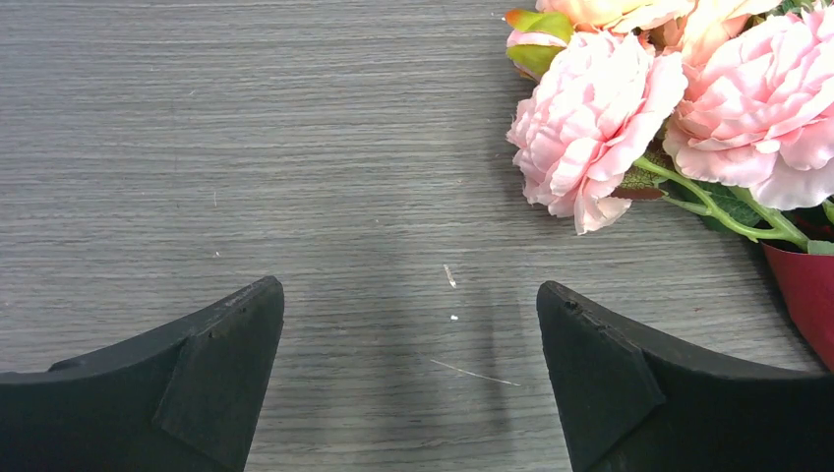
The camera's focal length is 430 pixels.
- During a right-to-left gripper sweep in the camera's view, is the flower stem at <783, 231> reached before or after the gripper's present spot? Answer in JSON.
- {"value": "before"}
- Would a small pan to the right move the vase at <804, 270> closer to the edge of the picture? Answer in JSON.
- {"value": "no"}
